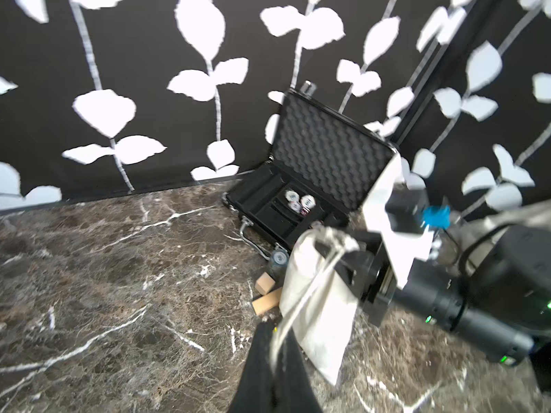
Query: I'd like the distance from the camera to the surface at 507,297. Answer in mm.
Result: It's about 174 millimeters away.
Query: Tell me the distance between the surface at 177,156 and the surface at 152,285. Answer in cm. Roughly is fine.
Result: My estimate is 31 centimeters.
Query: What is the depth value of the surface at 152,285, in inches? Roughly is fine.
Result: Close to 19 inches.
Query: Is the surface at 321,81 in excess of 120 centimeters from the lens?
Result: no
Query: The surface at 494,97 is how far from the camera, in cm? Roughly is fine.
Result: Looks like 62 centimeters.
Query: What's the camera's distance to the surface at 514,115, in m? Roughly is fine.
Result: Around 0.59 meters.
